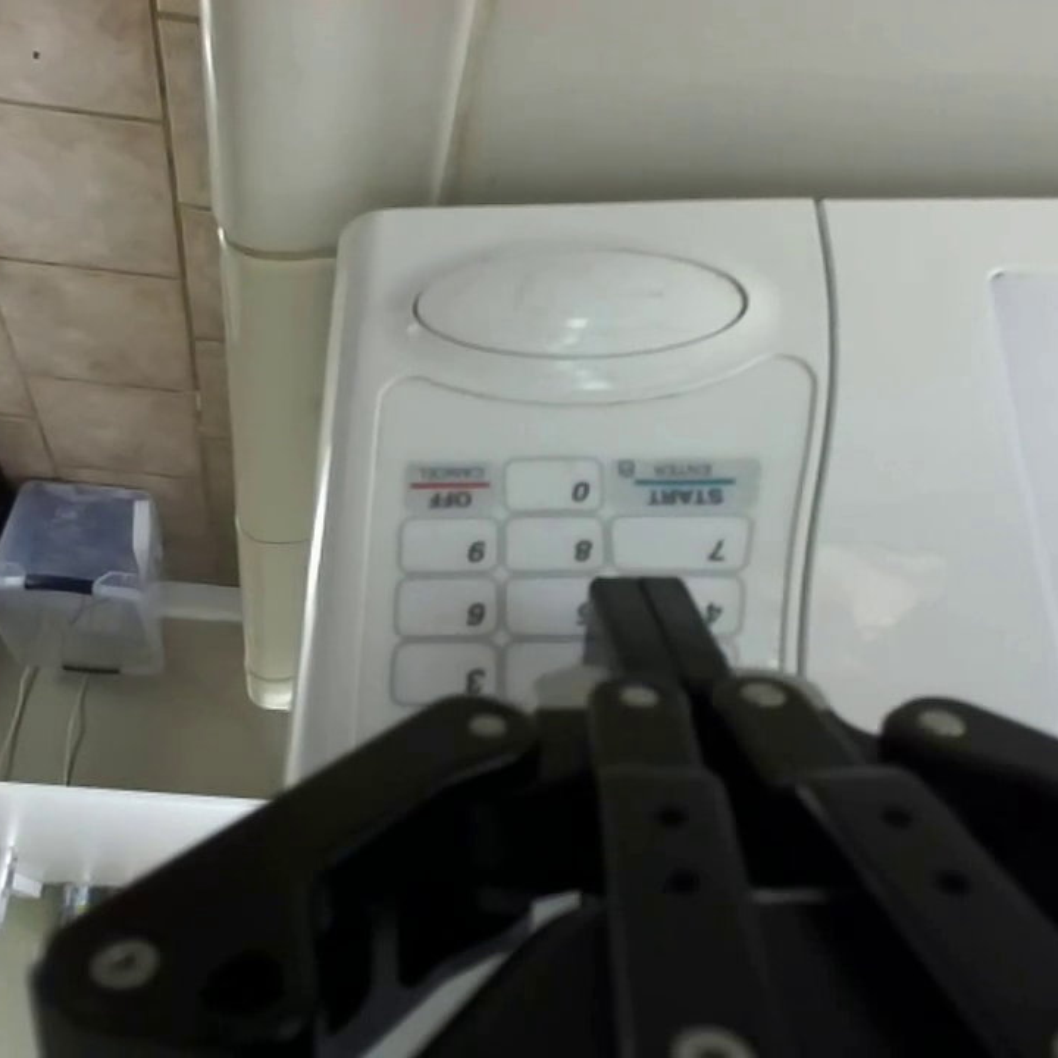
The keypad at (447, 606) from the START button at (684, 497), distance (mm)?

Best guess: 46 millimeters.

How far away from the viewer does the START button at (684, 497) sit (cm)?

19.0 centimeters or so.

